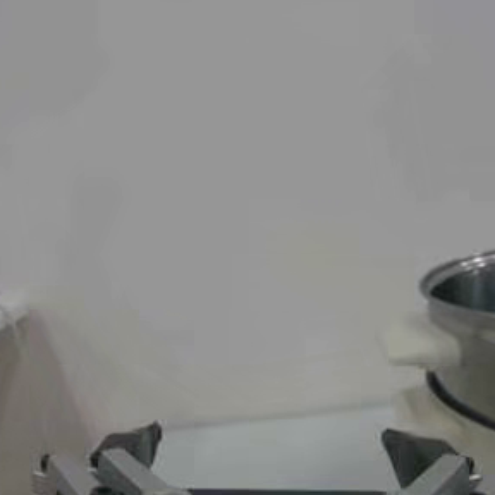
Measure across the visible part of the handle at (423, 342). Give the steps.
Physical size: about 5.2 cm
Edges: (380, 342), (456, 342)
Size in the image = 456 - 380 = 76 px
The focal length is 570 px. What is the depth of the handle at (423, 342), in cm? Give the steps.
Distance from the camera = focal length * physical size / size in the image = 570 * 5.2 / 76 = 39.0 cm
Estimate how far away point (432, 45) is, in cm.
64.2
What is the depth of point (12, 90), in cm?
70.8
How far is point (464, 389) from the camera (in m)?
0.366
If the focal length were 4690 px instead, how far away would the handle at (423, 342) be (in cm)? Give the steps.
Distance from the camera = focal length * physical size / size in the image = 4690 * 5.2 / 76 = 320.9 cm
